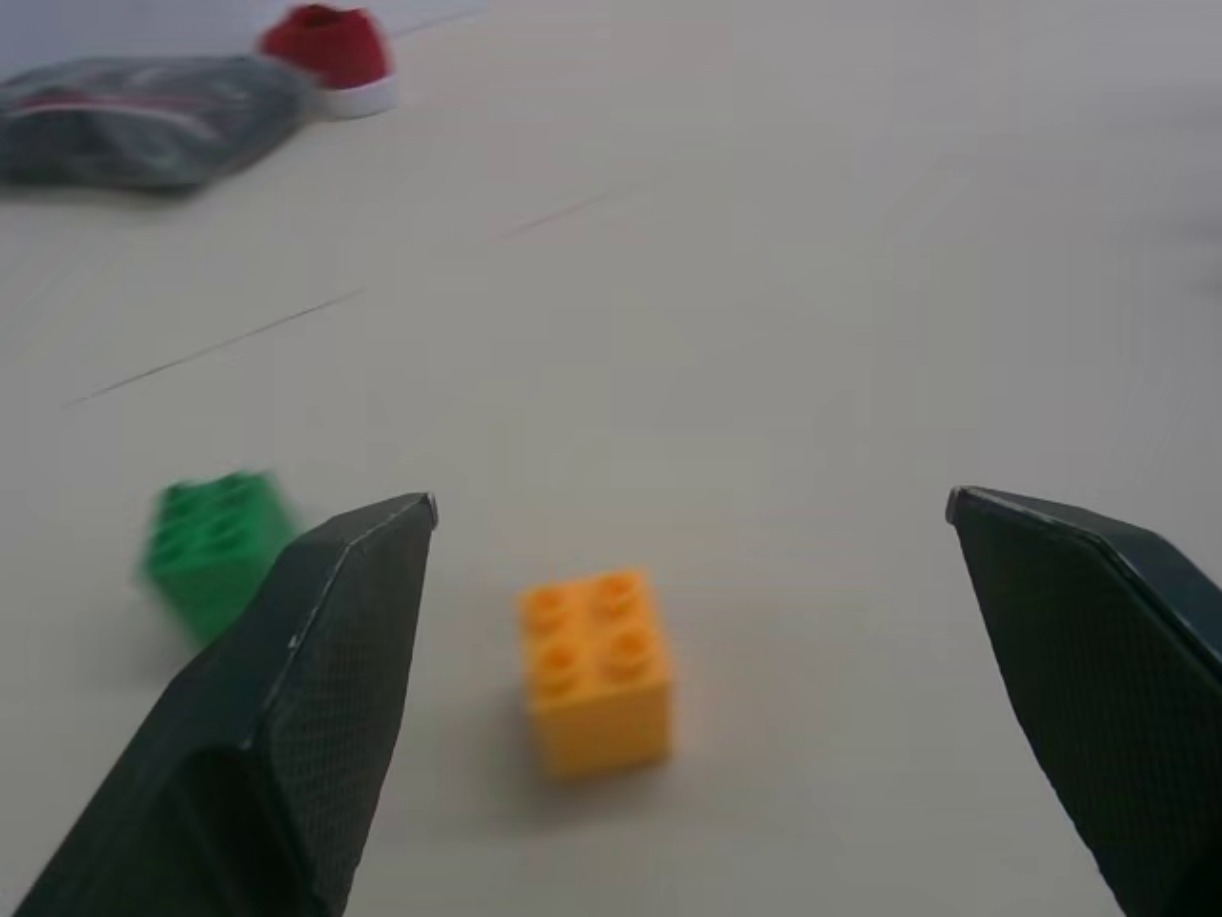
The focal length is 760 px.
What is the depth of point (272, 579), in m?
0.070
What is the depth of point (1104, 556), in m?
0.071
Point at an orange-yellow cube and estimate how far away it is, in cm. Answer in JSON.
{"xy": [592, 631], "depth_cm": 15.5}
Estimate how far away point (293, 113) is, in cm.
51.0
